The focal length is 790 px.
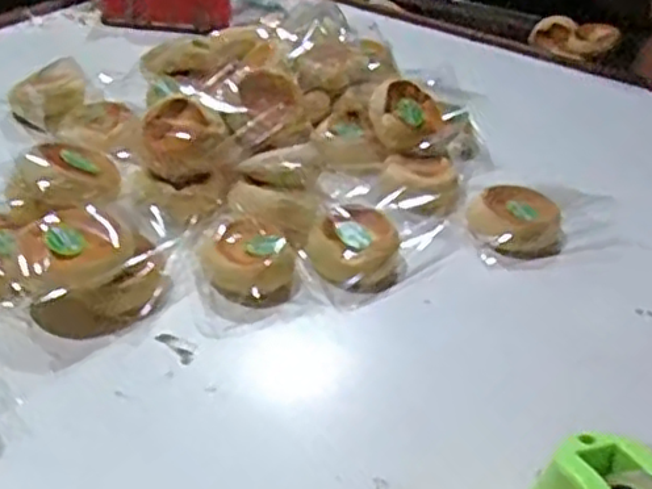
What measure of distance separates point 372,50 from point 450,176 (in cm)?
36.4

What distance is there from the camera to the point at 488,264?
0.833m

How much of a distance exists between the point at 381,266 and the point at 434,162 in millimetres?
200

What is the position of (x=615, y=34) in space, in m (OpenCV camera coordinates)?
(0.570, -0.413, 1.589)

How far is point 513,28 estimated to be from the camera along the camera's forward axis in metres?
1.880

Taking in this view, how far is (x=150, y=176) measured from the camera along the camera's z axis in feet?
2.661

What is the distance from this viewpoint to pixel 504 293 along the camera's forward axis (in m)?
0.816

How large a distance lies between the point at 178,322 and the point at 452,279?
0.283 metres

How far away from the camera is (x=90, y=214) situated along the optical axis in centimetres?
73.6

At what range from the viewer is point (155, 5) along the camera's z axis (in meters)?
1.293

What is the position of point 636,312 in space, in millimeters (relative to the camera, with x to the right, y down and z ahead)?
(309, 67, 804)

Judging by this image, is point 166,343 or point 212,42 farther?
point 212,42

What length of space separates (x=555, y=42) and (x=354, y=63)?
0.831 metres

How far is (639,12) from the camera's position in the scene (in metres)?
1.703

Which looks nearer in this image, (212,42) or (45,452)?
(45,452)

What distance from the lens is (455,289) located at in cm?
80.4

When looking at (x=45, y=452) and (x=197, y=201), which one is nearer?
(x=45, y=452)

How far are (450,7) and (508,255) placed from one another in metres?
1.295

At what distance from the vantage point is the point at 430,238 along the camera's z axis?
86.3 cm

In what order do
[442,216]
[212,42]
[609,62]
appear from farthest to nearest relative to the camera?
1. [609,62]
2. [212,42]
3. [442,216]

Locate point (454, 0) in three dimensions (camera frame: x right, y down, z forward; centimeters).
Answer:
(31.6, -60.2, 197.8)

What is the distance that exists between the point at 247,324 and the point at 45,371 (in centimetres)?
17.9

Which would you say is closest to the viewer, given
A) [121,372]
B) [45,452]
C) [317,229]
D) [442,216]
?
[45,452]
